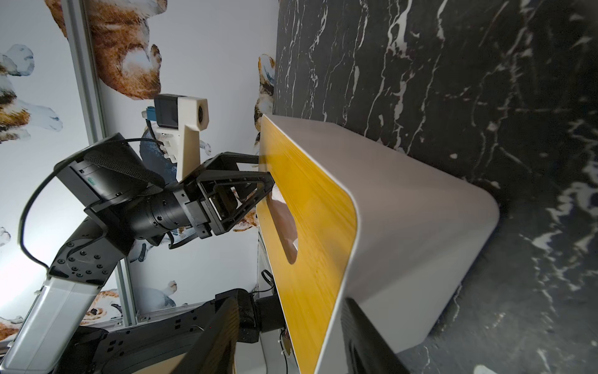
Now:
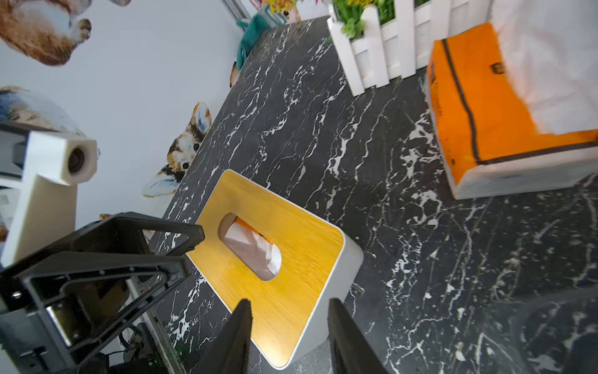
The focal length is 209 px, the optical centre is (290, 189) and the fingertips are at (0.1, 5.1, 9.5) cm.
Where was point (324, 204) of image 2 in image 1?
[391, 115]
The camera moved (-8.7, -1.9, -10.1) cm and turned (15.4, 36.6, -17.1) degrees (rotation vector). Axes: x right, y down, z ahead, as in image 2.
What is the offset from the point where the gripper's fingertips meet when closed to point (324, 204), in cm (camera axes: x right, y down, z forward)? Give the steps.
Match in image 1: (391, 115)
Lens distortion: small
Corrected for the turn = (391, 115) rotated by (-15.4, -36.6, 17.1) degrees = (257, 188)
Shift in x = 257 - 324 = -67 px
Pixels from centre = 257 - 290 = -33 px
Depth = (focal length · move right - pixels from centre · move ahead) / shift = (209 · (-8.7) - (-33) · (-10.1)) / (-67) = (-1818.3 - 333.3) / (-67) = -2151.6 / (-67) = 32.1 cm
Right of the camera = (x - centre x) · depth / focal length = (324 - 290) · 32.1 / 209 = 5.2 cm
Down from the camera = (y - centre y) · depth / focal length = (204 - 189) · 32.1 / 209 = 2.3 cm
Offset = (right, down, depth) - fingertips = (5.2, 2.3, 32.1) - (0.1, 5.1, 9.5) = (5.1, -2.8, 22.6) cm
Would the fingertips close on that exact spot? no
